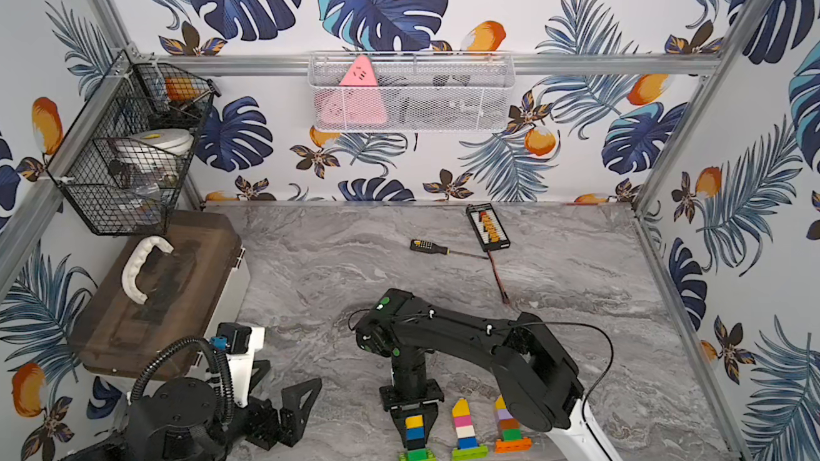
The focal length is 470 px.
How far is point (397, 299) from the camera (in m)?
0.72
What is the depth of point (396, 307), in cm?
70.6
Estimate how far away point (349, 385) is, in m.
0.93
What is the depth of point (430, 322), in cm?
65.7
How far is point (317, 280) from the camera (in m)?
1.08
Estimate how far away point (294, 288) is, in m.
1.07
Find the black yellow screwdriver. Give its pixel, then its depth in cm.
(415, 243), 111.7 cm
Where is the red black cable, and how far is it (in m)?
(493, 262), 1.111 m
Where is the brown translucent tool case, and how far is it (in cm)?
(165, 286), 84.1 cm
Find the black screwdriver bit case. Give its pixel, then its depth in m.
(492, 234), 1.148 m
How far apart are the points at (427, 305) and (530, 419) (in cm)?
20.6
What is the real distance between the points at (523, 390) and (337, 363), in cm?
48.8
